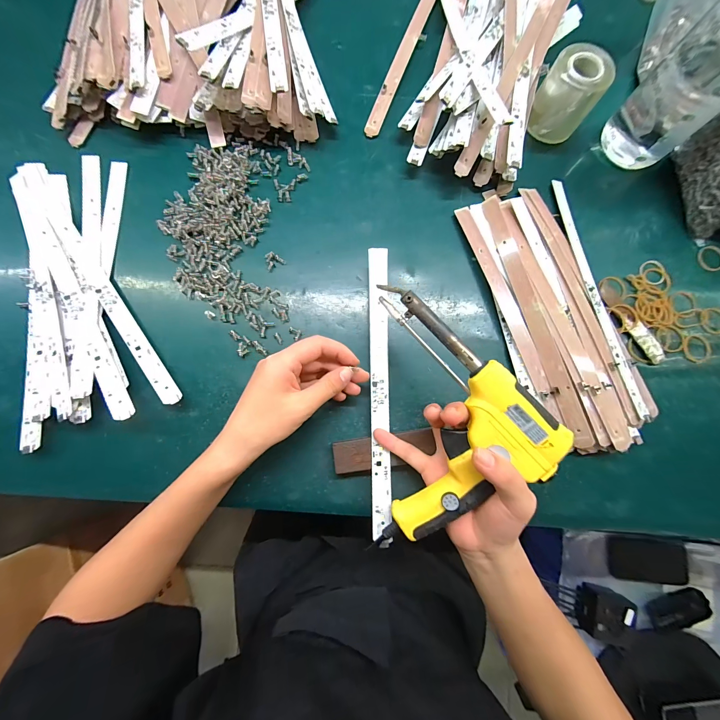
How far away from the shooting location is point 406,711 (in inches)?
8.24

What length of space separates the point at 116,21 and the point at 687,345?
29.17 inches

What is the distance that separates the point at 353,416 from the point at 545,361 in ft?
0.672

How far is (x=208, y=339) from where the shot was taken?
0.318 meters

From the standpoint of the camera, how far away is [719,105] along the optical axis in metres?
0.316

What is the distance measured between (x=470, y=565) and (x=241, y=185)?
455mm

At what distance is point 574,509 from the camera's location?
304mm

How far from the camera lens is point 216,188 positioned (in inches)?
13.51

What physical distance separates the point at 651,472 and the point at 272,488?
1.274ft

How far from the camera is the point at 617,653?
0.572m

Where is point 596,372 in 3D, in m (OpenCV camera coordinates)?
(0.239, 0.013, 0.306)

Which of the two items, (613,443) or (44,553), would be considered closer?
(613,443)

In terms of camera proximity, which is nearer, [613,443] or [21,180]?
[613,443]

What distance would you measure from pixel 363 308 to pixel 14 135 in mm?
473

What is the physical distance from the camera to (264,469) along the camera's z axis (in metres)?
0.303

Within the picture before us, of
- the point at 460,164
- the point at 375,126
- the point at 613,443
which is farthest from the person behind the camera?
the point at 375,126

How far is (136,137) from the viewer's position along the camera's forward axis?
1.183 ft

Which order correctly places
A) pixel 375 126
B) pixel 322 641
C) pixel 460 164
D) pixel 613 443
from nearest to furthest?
pixel 322 641
pixel 613 443
pixel 460 164
pixel 375 126

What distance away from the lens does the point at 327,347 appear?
264 mm

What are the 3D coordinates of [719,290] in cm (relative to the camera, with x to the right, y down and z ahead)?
(42.7, -8.3, 36.1)

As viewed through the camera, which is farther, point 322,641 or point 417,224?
point 417,224

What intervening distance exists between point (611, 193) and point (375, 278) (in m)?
0.341

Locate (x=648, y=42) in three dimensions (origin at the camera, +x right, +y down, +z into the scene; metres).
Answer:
(0.376, -0.414, 0.395)
